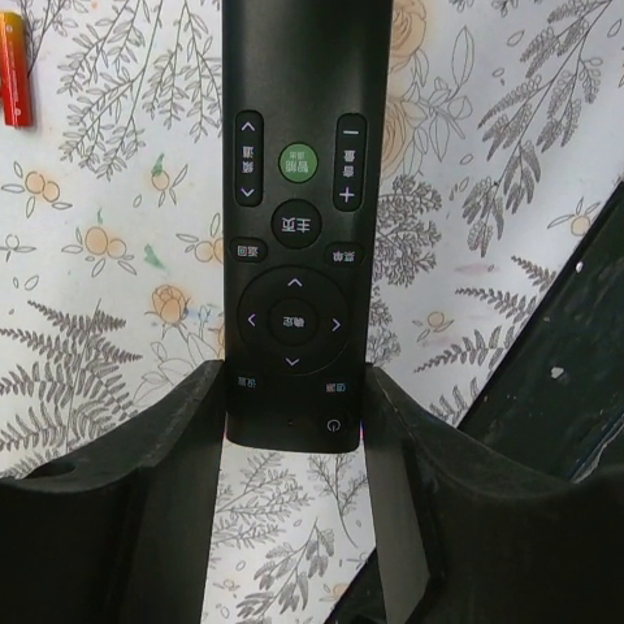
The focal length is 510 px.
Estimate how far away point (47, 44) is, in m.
0.209
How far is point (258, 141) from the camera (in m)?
0.125
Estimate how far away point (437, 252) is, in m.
0.227
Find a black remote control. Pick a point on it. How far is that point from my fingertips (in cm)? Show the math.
Where the fingertips would meet: pixel (293, 378), depth ≈ 14.9 cm
Black remote control: pixel (306, 61), depth ≈ 11.7 cm
Ahead = object depth - fingertip depth = 11.7 - 14.9 = -3.2 cm
Right of the fingertips ≈ 0.3 cm
Down from the fingertips ≈ -7.7 cm
Total distance = sqrt(ahead^2 + right^2 + down^2) = sqrt((-3.2)^2 + 0.3^2 + (-7.7)^2) = 8.3 cm
